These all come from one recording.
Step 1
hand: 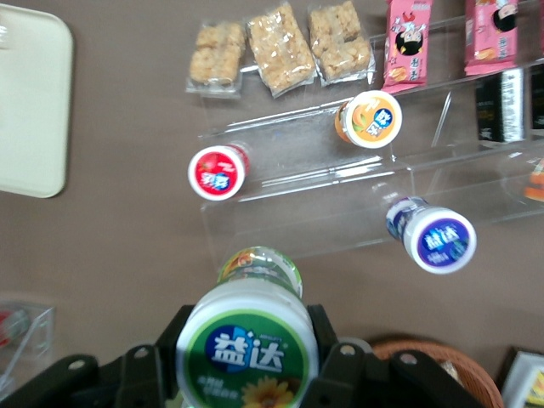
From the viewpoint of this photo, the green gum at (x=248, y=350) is 11.7 cm away.
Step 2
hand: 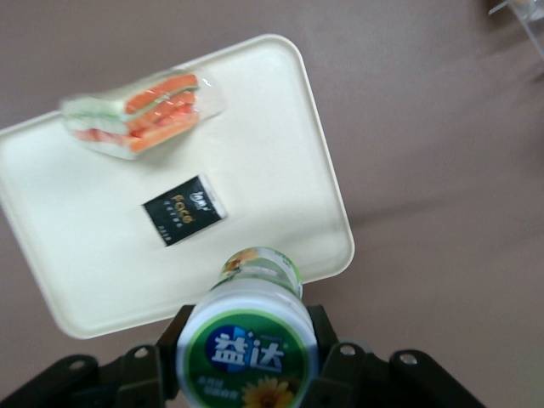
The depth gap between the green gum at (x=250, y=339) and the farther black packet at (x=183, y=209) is 23.0 cm.
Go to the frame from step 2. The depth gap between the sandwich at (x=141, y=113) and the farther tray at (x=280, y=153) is 8.4 cm.
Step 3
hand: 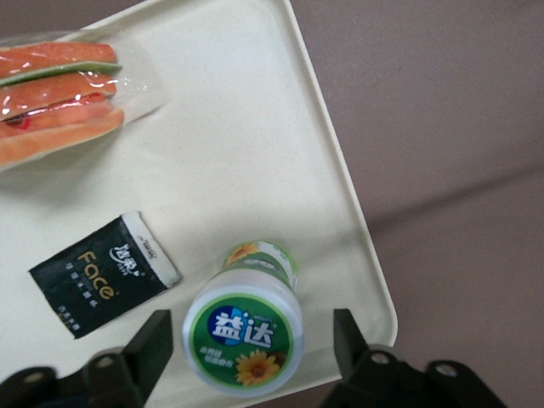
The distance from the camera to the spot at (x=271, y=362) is 13.9 cm.
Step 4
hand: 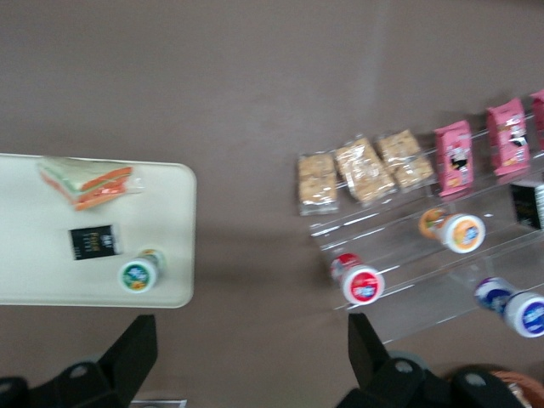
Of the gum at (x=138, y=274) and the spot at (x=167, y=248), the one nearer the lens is the gum at (x=138, y=274).
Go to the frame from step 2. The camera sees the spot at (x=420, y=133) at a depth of 34.5 cm.
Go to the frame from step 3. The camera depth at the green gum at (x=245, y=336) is 13.8 cm.
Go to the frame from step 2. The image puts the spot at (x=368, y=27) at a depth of 32.9 cm.
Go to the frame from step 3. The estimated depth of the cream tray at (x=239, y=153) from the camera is 21.3 cm.
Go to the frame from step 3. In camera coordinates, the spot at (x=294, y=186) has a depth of 21.4 cm.
